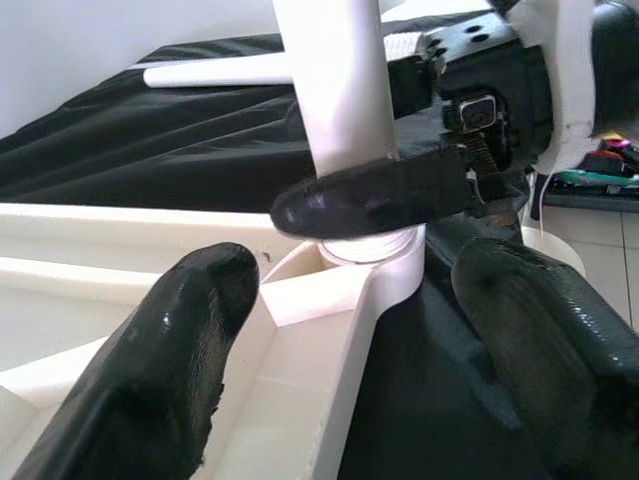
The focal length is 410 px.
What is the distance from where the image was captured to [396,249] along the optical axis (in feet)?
0.61

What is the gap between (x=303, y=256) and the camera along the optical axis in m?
0.21

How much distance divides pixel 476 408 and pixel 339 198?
0.11 m

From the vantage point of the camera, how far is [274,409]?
180mm

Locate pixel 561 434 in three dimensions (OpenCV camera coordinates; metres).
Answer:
(0.038, 0.031, 0.064)

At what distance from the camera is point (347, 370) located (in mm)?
170

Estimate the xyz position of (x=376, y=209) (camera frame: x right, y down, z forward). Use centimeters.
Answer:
(1.8, -1.0, 13.2)

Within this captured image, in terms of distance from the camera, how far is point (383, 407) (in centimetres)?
18.0

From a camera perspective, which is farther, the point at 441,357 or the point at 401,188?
the point at 441,357

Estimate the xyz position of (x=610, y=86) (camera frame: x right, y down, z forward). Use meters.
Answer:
(0.085, -0.045, 0.118)

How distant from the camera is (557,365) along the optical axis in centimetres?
6.3

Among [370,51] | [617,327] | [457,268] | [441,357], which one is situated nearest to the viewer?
[617,327]

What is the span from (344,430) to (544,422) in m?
0.11

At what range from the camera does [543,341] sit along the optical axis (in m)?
0.07

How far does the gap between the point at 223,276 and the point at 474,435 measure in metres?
0.14

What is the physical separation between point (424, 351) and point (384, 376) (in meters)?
0.02

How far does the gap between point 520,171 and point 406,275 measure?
0.254 ft

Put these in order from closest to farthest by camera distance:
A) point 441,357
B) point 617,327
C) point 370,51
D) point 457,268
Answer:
point 617,327 < point 457,268 < point 370,51 < point 441,357

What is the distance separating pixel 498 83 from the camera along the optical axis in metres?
0.12

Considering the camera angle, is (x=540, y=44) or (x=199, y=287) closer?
(x=199, y=287)

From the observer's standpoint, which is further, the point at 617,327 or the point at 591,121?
the point at 591,121

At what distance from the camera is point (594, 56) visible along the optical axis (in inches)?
4.54

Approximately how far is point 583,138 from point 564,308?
0.292ft
